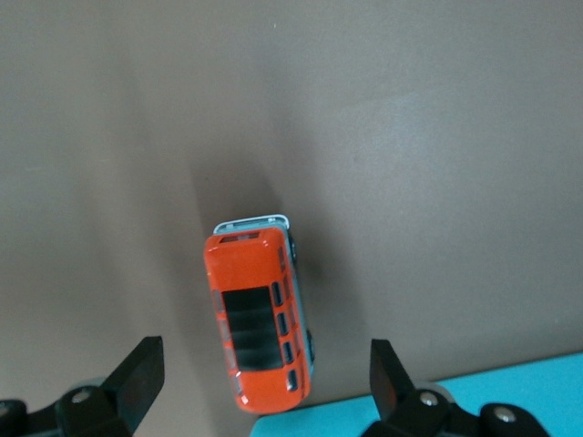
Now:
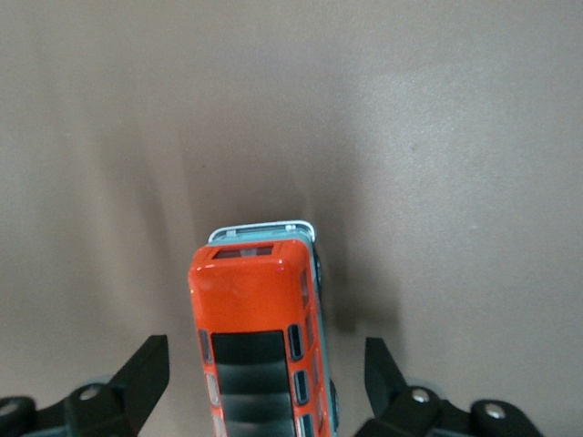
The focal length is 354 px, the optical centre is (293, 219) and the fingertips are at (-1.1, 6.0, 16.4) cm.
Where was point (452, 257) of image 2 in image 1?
[387, 233]
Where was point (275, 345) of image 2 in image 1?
[264, 296]
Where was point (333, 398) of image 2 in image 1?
[309, 340]
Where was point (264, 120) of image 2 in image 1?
[248, 144]
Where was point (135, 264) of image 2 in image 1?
[158, 252]
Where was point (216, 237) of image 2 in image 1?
[219, 229]
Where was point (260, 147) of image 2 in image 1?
[246, 163]
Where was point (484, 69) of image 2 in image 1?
[400, 103]
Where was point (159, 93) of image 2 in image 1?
[171, 128]
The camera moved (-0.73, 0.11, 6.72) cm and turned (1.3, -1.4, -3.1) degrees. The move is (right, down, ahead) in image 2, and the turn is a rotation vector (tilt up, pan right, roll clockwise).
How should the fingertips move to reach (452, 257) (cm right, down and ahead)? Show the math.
In image 1: (387, 233)
Lens distortion: small
With the camera's turn undone = (387, 233) rotated by (-1.3, 1.4, 3.1) degrees = (395, 247)
Parallax in x = 395 - 452 = -57 px
Pixels from centre = 395 - 293 = 102 px
Depth = (focal length * move right - pixels from centre * move ahead) / parallax = (354 * (-0.73) - 102 * 6.72) / (-57) = (-258.42 - 685.44) / (-57) = -943.86 / (-57) = 16.6 cm
Right of the camera = (x - centre x) * depth / focal length = (452 - 293) * 16.6 / 354 = 7.5 cm
Down from the camera = (y - centre y) * depth / focal length = (257 - 219) * 16.6 / 354 = 1.8 cm
From the fingertips = (right, down, depth) - fingertips = (7.5, 1.8, 16.6) - (-1.1, 6.0, 16.4) = (8.6, -4.2, 0.2) cm
Between the fingers? no
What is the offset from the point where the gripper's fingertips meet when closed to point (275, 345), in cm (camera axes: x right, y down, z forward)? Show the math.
In image 1: (264, 296)
Lens distortion: small
With the camera's turn undone = (264, 296) rotated by (-1.3, 1.4, 3.1) degrees = (268, 303)
Parallax in y = 303 - 345 = -42 px
Pixels from centre = 303 - 219 = 84 px
Depth = (focal length * move down - pixels from centre * move ahead) / parallax = (354 * 0.11 - 84 * 6.72) / (-42) = (38.94 - 564.48) / (-42) = -525.54 / (-42) = 12.5 cm
Right of the camera = (x - centre x) * depth / focal length = (275 - 293) * 12.5 / 354 = -0.6 cm
Down from the camera = (y - centre y) * depth / focal length = (345 - 219) * 12.5 / 354 = 4.4 cm
From the fingertips = (right, down, depth) - fingertips = (-0.6, 4.4, 12.5) - (-1.1, 6.0, 16.4) = (0.5, -1.6, -3.9) cm
Between the fingers? no
